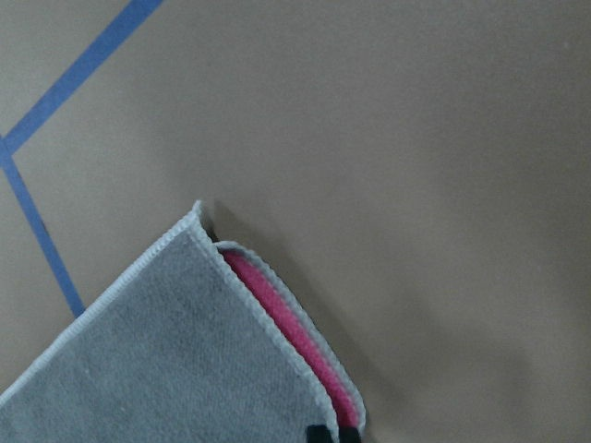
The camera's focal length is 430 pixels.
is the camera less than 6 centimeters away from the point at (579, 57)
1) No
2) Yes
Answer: 1
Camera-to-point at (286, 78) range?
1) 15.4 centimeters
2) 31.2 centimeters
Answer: 1
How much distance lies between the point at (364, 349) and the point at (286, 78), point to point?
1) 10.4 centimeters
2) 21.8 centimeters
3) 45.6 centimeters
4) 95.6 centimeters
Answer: 1
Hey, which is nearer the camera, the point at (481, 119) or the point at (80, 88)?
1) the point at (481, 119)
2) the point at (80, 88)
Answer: 1
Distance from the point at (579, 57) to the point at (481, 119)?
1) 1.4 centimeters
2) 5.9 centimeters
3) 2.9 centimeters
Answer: 3
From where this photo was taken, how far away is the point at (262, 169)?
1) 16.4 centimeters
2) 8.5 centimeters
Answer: 1
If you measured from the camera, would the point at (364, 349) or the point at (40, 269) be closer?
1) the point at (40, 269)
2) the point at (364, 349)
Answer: 2
